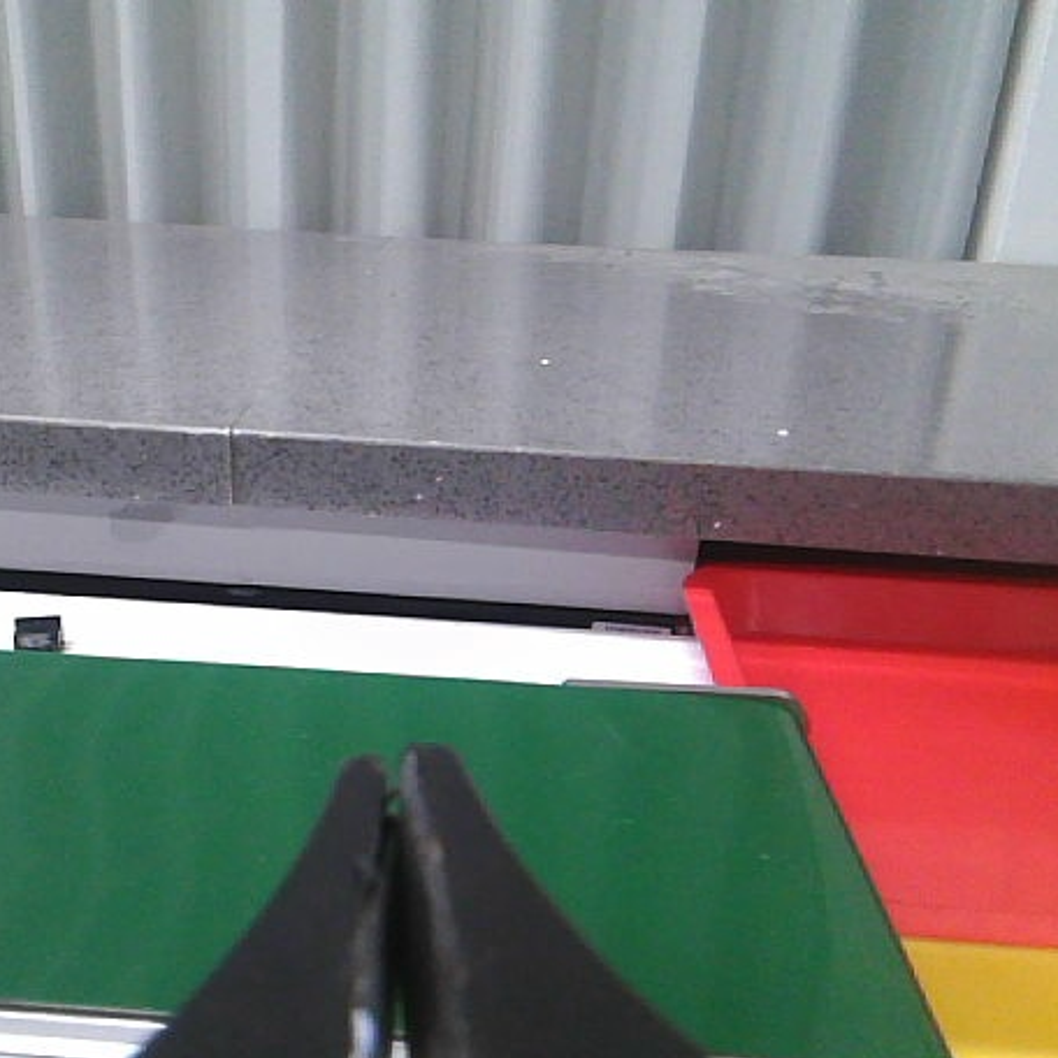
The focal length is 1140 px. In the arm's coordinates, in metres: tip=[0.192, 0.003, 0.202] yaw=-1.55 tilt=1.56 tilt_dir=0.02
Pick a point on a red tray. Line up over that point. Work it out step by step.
Red tray: pixel (957, 743)
Going straight down, the gripper lands: below the picture
Offset right in the picture ≈ 0.233 m
Offset up in the picture ≈ 0.325 m
Picture right, in the arm's axes = (cos(yaw), sin(yaw)) = (cos(-1.55), sin(-1.55)) = (0.021, -1.000)
Picture up, in the arm's axes = (-sin(yaw), cos(yaw)) = (1.000, 0.021)
Move = offset right · picture right + offset up · picture up = 0.233 · (0.021, -1.000) + 0.325 · (1.000, 0.021) = (0.330, -0.226) m
New position = tip + move = (0.192, 0.003) + (0.330, -0.226) = (0.522, -0.223) m
Length of the move = √(0.330² + (-0.226)²) = 0.400 m
Lined up before the move (within 0.02 m)? 0.400 ≥ 0.02, so no
